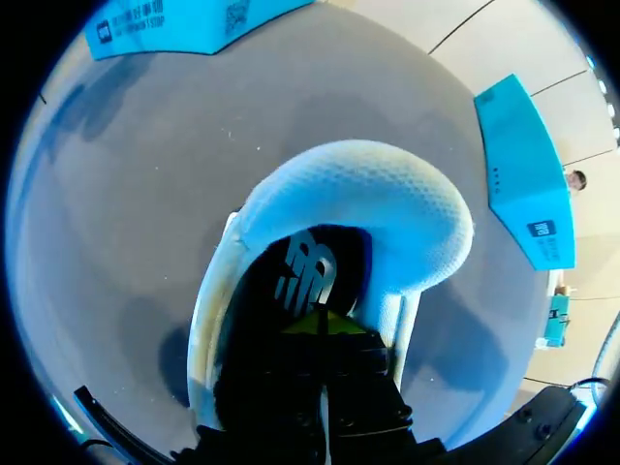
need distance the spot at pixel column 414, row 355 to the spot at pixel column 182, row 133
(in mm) About 286 mm.
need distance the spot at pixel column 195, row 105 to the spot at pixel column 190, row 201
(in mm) About 92 mm.
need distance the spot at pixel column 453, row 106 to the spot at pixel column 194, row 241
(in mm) About 402 mm.
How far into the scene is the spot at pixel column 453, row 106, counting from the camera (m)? That's 0.239 m.
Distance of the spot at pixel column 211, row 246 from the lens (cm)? It's about 12.2 cm away.
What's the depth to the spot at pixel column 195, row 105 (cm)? Roughly 12.2 cm from the viewpoint.
